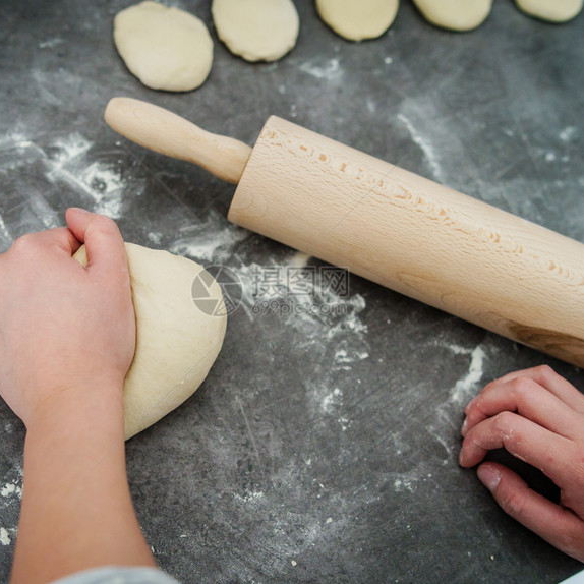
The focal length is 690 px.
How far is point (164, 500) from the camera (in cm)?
36.0
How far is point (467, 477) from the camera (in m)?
0.38
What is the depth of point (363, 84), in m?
0.46
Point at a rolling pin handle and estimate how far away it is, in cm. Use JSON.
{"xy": [177, 137], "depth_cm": 36.6}
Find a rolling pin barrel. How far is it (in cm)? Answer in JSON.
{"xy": [464, 255], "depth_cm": 35.6}
